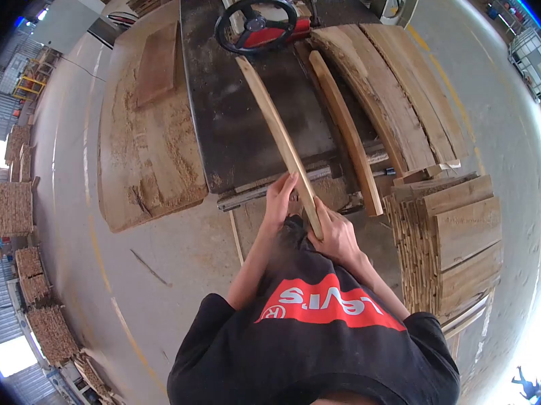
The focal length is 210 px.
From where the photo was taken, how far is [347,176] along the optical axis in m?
0.57

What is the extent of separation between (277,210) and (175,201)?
39.7cm

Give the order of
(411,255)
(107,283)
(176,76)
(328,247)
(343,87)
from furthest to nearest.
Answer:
(107,283) → (411,255) → (176,76) → (343,87) → (328,247)

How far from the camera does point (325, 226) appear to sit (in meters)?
0.41

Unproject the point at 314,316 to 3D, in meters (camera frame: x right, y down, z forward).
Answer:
(0.054, 0.141, 0.226)

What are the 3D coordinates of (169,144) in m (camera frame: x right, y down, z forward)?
(-0.362, -0.213, 0.663)

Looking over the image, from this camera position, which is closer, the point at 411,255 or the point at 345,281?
the point at 345,281

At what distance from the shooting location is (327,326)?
20.6cm

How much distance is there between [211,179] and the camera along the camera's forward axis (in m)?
0.63

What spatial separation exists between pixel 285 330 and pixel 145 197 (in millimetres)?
679

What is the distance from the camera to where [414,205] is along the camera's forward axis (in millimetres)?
808

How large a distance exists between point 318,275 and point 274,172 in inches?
14.42

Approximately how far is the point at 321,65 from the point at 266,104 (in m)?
0.23

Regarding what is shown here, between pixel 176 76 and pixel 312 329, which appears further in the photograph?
pixel 176 76

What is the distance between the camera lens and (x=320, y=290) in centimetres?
29.2

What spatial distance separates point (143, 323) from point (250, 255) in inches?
80.54

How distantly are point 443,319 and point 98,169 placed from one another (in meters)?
1.92

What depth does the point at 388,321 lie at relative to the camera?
0.22 meters

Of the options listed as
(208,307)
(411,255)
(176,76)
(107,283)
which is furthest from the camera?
(107,283)

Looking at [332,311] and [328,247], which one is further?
[328,247]

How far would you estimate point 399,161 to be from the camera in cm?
46.1

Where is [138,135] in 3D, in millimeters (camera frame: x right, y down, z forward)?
(-534, -276, 688)

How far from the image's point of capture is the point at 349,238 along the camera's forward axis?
40.5 cm
